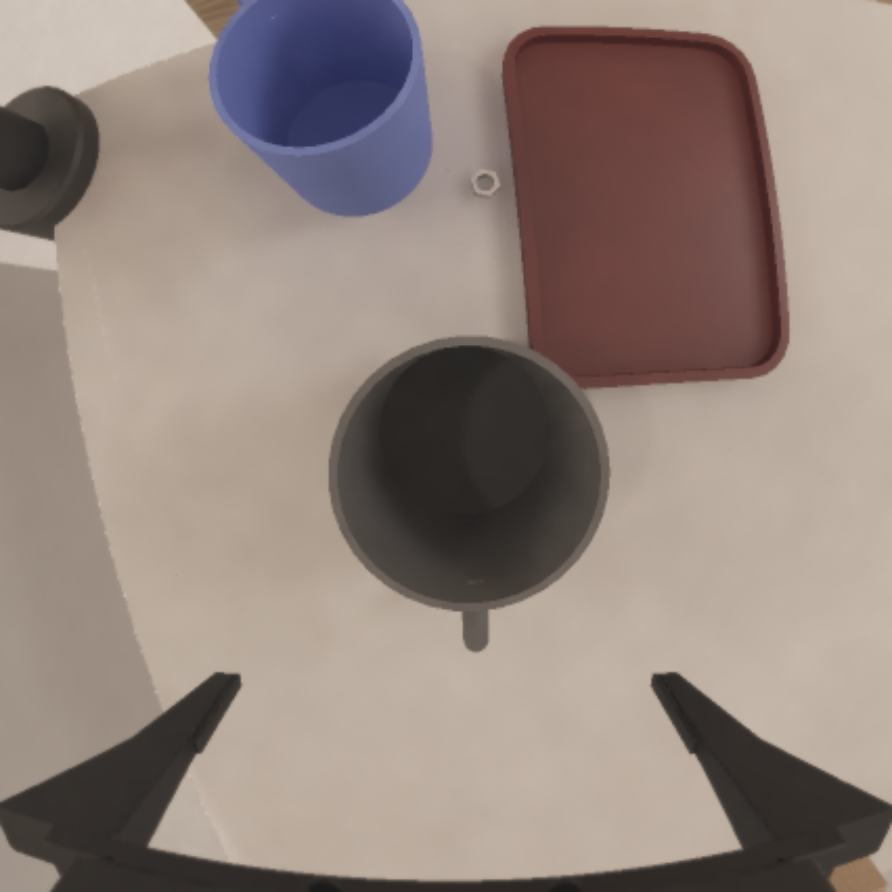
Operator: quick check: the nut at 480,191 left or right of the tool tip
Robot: right
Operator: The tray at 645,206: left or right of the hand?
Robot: right
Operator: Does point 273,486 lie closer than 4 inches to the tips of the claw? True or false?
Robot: false
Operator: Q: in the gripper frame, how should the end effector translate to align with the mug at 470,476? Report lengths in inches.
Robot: 0.5 inches to the right; 0.9 inches up
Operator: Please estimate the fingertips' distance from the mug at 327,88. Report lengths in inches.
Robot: 11.1 inches
